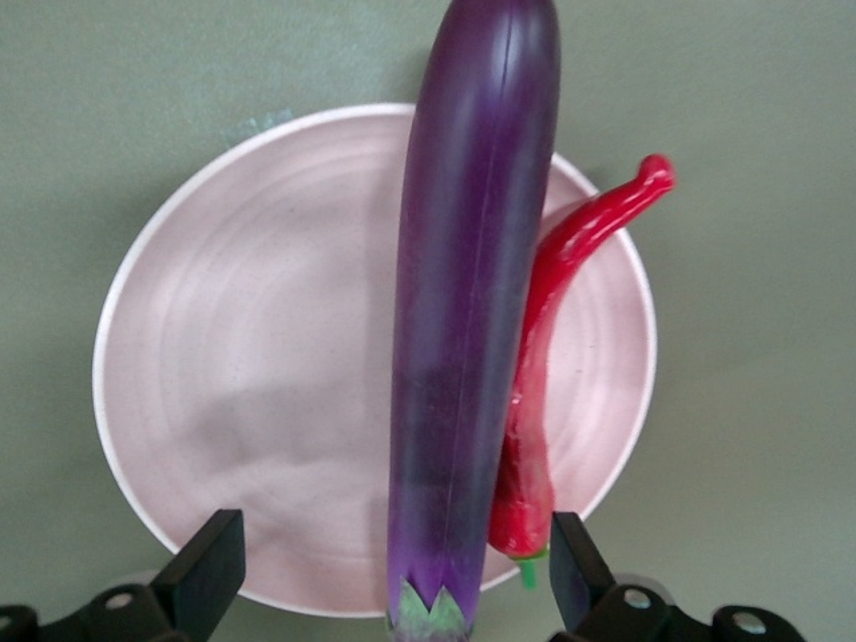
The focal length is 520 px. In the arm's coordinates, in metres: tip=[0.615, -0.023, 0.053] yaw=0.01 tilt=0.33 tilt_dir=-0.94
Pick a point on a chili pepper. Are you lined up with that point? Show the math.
Chili pepper: at (522, 511)
Going straight down, the gripper lands at: (394, 500)
Gap right in the image ≈ 0.050 m
Gap up in the image ≈ -0.021 m
Image right, in the arm's axes = (cos(yaw), sin(yaw)) = (cos(0.01), sin(0.01)) = (1.000, 0.010)
Image up, in the arm's axes = (-sin(yaw), cos(yaw)) = (-0.010, 1.000)
Move = gap right × image right + gap up × image up = 0.050 × (1.000, 0.010) + (-0.021) × (-0.010, 1.000) = (0.050, -0.021) m
New position = tip + move = (0.615, -0.023) + (0.050, -0.021) = (0.665, -0.044) m
Length of the move = √(0.050² + (-0.021)²) = 0.054 m
Lined up (within 0.02 m)? 0.054 ≥ 0.02, so no
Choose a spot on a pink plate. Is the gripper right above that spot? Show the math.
Pink plate: at (245, 340)
Going straight down, the gripper lands at: (394, 500)
Gap right in the image ≈ -0.048 m
Gap up in the image ≈ 0.046 m
Image right, in the arm's axes = (cos(yaw), sin(yaw)) = (cos(0.01), sin(0.01)) = (1.000, 0.010)
Image up, in the arm's axes = (-sin(yaw), cos(yaw)) = (-0.010, 1.000)
Move = gap right × image right + gap up × image up = -0.048 × (1.000, 0.010) + 0.046 × (-0.010, 1.000) = (-0.048, 0.046) m
New position = tip + move = (0.615, -0.023) + (-0.048, 0.046) = (0.567, 0.023) m
Length of the move = √((-0.048)² + 0.046²) = 0.066 m
Lined up (within 0.02 m)? 0.066 ≥ 0.02, so no
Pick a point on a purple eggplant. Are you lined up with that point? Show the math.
Purple eggplant: at (483, 133)
Going straight down, the gripper lands at: (394, 500)
Gap right in the image ≈ 0.025 m
Gap up in the image ≈ 0.116 m
Image right, in the arm's axes = (cos(yaw), sin(yaw)) = (cos(0.01), sin(0.01)) = (1.000, 0.010)
Image up, in the arm's axes = (-sin(yaw), cos(yaw)) = (-0.010, 1.000)
Move = gap right × image right + gap up × image up = 0.025 × (1.000, 0.010) + 0.116 × (-0.010, 1.000) = (0.024, 0.116) m
New position = tip + move = (0.615, -0.023) + (0.024, 0.116) = (0.639, 0.093) m
Length of the move = √(0.024² + 0.116²) = 0.118 m
Lined up (within 0.02 m)? 0.118 ≥ 0.02, so no
